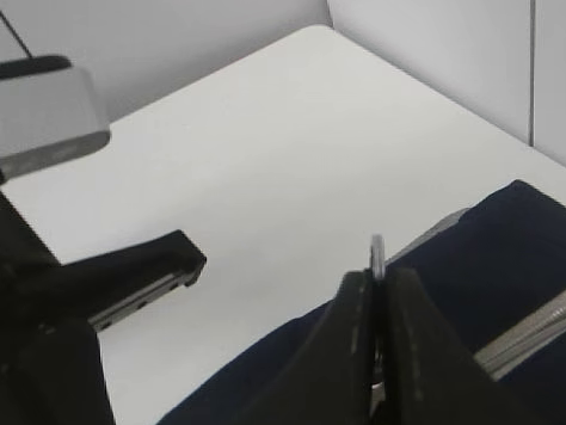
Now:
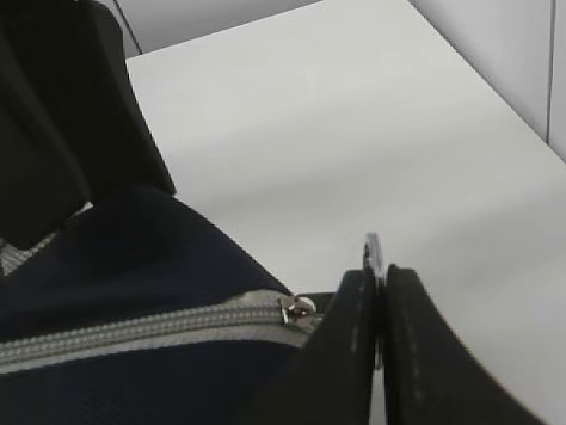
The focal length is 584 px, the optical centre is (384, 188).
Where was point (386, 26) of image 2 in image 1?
[332, 63]
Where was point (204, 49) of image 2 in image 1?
[155, 117]
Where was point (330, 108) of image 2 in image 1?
[318, 151]
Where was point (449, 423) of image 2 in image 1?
on the gripper
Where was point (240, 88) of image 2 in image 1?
[216, 149]
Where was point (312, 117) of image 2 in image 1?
[305, 163]
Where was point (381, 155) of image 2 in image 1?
[390, 185]
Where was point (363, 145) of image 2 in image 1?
[368, 179]
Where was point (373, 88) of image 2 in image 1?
[350, 125]
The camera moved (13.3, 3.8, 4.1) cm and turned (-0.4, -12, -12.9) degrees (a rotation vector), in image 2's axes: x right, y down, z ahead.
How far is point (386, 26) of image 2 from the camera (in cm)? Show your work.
In image 1: (332, 63)
Lens distortion: small
Without the rotation = (332, 63) rotated by (0.4, 12, 12.9) degrees = (484, 63)
Parallax in x = 484 - 386 = 98 px
Pixels from centre = 484 - 384 = 100 px
Depth = (focal length * move right - pixels from centre * move ahead) / parallax = (584 * 13.3 - 100 * 4.1) / 98 = (7767.2 - 410) / 98 = 7357.2 / 98 = 75.1 cm
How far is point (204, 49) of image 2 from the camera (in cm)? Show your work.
In image 1: (155, 117)
Lens distortion: small
Without the rotation = (155, 117) rotated by (0.4, 12, 12.9) degrees = (307, 83)
Parallax in x = 307 - 204 = 103 px
Pixels from centre = 307 - 384 = -77 px
Depth = (focal length * move right - pixels from centre * move ahead) / parallax = (584 * 13.3 - (-77) * 4.1) / 103 = (7767.2 - (-315.7)) / 103 = 8082.9 / 103 = 78.5 cm
